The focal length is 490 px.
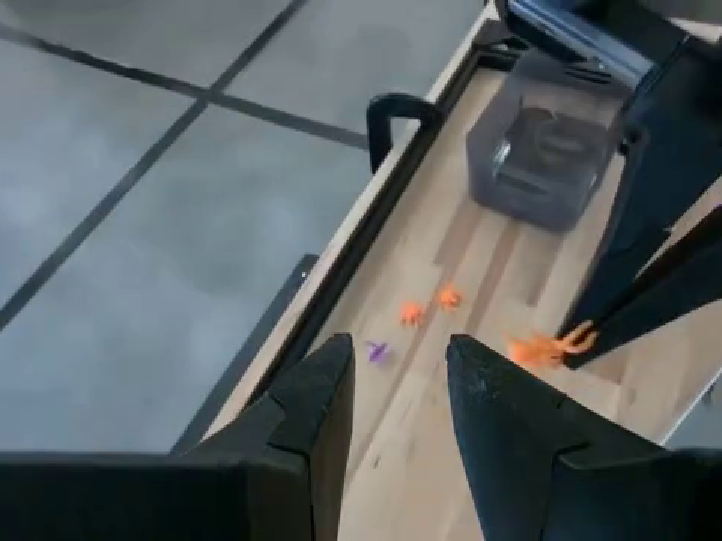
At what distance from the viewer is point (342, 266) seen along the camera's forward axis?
52.0 cm

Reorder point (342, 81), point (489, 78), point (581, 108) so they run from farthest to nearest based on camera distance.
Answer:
point (342, 81) → point (489, 78) → point (581, 108)

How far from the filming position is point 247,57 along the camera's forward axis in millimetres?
2229

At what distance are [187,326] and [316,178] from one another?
27.30 inches

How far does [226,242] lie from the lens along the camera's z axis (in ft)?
5.492

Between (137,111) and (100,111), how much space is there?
18.4 cm

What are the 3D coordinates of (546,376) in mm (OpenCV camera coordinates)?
(169, 97, 443)

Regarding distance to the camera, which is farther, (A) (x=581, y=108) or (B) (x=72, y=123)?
(B) (x=72, y=123)

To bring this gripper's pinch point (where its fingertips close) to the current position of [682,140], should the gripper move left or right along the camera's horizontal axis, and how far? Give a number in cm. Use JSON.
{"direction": "right", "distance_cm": 7.0}

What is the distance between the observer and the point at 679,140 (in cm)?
12.1

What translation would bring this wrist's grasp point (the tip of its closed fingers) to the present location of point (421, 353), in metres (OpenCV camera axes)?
(0.048, 0.060, 0.358)

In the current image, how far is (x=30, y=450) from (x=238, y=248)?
0.832m

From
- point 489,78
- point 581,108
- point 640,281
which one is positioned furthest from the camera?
point 489,78

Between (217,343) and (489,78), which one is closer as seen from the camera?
(489,78)

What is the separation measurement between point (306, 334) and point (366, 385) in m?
0.079

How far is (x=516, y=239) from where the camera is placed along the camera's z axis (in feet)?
1.716

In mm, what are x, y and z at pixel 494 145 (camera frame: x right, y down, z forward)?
(142, -134, 520)

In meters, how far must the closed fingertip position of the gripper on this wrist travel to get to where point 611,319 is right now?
0.073

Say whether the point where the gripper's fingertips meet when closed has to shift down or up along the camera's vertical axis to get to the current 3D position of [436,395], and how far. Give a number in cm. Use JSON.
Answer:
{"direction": "down", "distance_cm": 9.5}

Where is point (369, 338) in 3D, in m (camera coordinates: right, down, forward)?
(0.008, 0.068, 0.482)

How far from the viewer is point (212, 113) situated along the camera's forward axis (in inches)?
80.58

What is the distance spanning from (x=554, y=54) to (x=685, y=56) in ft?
0.185

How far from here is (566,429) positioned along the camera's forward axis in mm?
64

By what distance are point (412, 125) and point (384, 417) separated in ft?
1.194

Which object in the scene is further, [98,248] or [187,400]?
[98,248]

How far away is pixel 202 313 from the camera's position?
5.028ft

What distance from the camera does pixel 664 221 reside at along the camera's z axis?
13.3 cm
